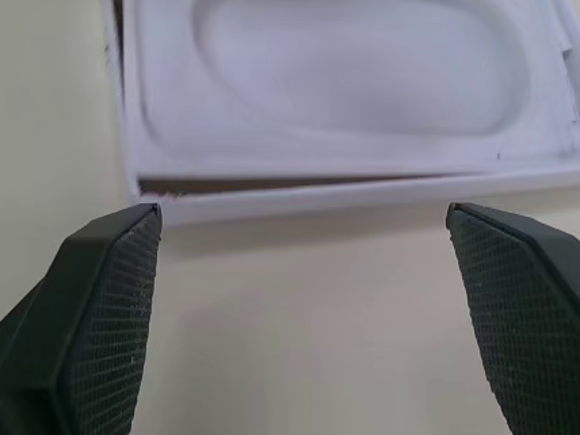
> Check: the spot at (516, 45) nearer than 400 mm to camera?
Yes
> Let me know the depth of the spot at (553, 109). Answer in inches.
8.7 in
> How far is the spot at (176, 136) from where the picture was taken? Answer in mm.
145 mm
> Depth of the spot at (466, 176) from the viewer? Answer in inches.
7.1 in
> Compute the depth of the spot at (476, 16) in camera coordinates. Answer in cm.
22.1 cm
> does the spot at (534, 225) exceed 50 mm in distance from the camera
Yes
